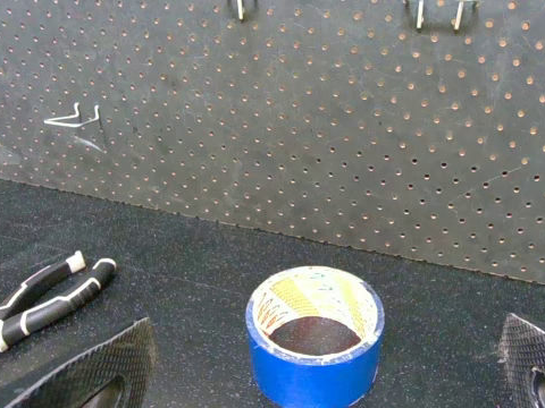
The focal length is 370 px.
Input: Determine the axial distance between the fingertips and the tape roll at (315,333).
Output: 5.6 in.
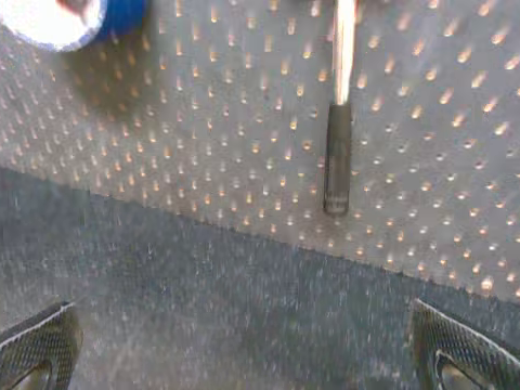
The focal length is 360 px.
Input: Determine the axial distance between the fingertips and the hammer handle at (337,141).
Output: 6.6 in.
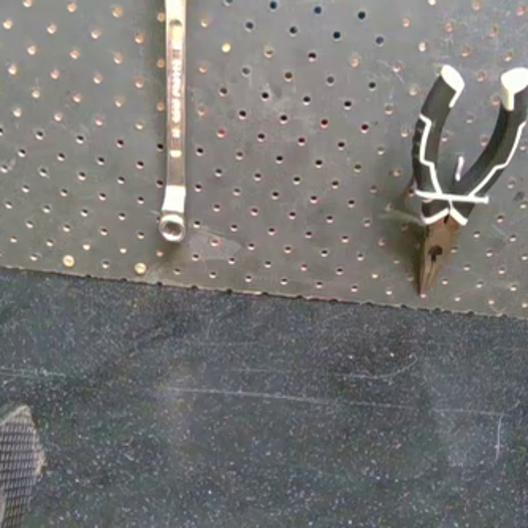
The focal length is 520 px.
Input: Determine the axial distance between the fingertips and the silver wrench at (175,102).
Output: 9.5 in.
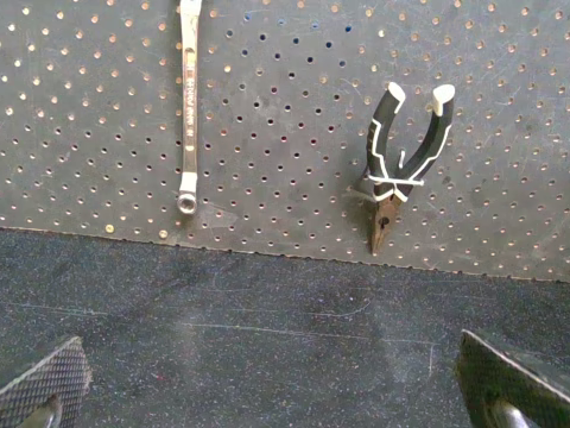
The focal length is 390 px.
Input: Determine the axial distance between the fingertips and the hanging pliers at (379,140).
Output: 8.6 in.
